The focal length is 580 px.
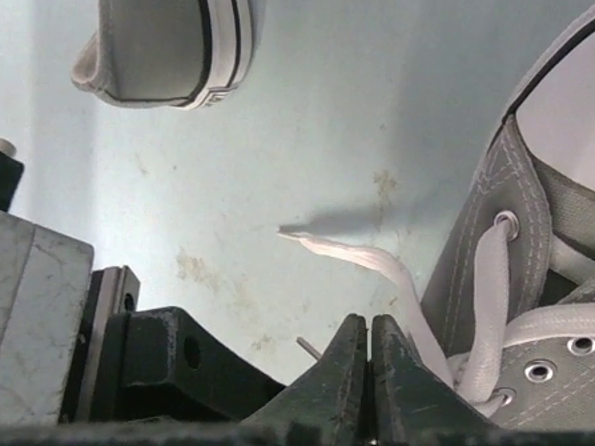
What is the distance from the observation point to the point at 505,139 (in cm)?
16.7

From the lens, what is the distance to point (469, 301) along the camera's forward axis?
0.18 m

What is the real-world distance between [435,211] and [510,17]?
3.03 inches

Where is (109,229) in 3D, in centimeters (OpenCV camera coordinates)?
(-12.0, 0.5, 39.1)

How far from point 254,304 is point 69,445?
0.28m

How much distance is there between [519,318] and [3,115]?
0.41 m

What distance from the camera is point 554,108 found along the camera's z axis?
0.504ft

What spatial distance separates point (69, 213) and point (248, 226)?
175 mm

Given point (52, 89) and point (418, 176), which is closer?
point (418, 176)

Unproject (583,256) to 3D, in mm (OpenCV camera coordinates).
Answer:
(82, 9, 156)

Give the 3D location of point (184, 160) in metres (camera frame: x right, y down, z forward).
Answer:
(-0.061, -0.034, 0.328)

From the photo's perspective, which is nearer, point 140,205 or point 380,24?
point 380,24

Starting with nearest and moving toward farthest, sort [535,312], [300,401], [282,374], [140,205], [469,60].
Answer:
[300,401], [535,312], [469,60], [282,374], [140,205]

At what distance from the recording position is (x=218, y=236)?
322mm

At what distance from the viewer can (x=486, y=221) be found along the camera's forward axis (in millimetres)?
172

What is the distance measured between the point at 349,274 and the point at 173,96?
11.1 centimetres

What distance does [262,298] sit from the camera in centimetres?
31.0

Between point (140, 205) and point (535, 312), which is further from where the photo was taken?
point (140, 205)

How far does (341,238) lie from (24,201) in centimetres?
29.8

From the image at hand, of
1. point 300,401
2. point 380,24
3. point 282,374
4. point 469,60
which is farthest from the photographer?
point 282,374

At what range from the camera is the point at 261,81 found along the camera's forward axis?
0.28m

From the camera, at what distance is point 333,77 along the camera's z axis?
25.1 centimetres

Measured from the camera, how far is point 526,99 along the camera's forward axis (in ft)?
0.54
